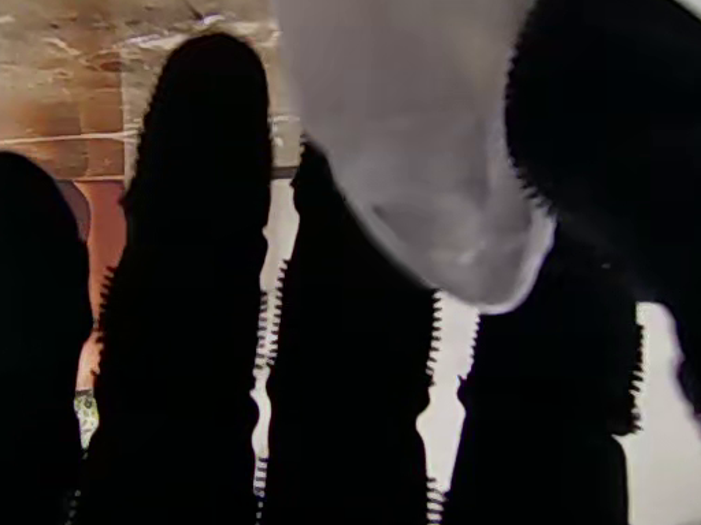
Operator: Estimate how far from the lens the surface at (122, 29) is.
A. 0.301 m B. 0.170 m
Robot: B
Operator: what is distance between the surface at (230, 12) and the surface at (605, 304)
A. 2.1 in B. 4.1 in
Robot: B
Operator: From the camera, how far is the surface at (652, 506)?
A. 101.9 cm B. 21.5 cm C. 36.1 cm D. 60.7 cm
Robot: D
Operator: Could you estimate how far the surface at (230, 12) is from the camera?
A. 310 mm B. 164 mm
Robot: B
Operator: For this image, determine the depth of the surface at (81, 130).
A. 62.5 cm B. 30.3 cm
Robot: B
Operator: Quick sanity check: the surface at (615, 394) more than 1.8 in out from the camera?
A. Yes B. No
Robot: A
